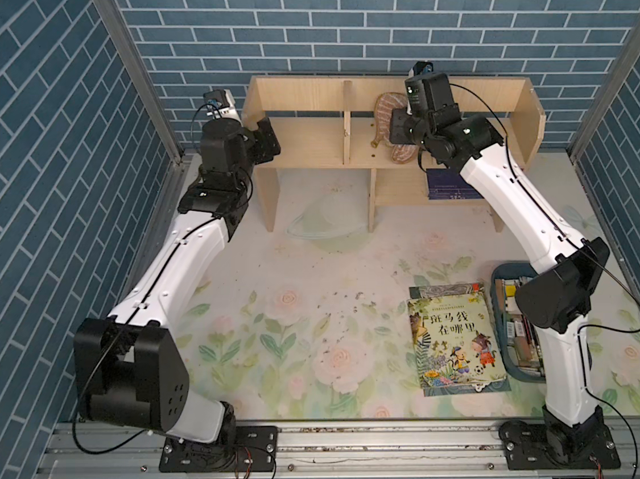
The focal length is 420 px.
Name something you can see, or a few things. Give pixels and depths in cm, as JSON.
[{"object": "illustrated children's picture book", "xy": [459, 353], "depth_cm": 85.0}]
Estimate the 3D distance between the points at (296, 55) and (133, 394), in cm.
81.0
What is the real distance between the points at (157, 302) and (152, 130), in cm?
82.4
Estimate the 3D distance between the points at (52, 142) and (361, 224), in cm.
66.1
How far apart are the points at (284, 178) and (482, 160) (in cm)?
69.4
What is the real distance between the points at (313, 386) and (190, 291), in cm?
42.3
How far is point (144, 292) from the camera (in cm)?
46.6
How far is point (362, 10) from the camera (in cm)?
94.1
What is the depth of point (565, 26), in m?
0.972
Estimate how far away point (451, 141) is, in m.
0.599
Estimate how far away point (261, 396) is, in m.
0.810
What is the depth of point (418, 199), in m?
0.974
